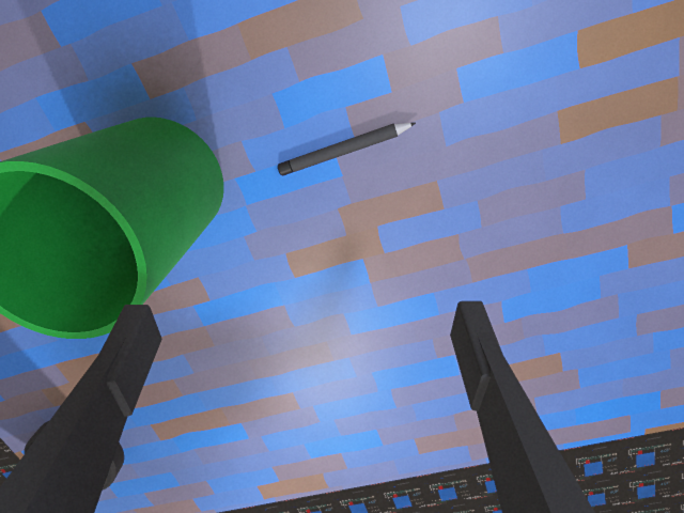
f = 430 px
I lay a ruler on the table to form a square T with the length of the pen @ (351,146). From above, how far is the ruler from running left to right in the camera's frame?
67°
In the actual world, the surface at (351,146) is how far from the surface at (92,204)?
18.2 cm
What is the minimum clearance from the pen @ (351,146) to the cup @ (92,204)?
4.2 cm
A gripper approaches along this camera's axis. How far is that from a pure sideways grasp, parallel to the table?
64°
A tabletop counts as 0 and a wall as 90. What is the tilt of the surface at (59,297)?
90°
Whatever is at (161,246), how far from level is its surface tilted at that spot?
90°
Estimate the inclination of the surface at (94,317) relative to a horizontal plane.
90°
